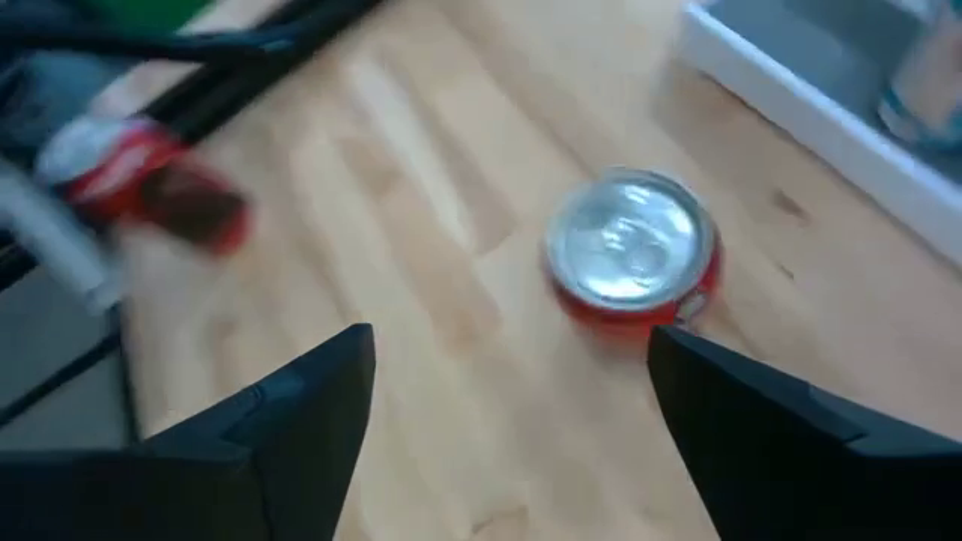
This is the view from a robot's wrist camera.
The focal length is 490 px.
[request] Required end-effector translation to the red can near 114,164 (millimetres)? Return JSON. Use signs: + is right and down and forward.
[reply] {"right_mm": -239, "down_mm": -9, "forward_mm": 211}
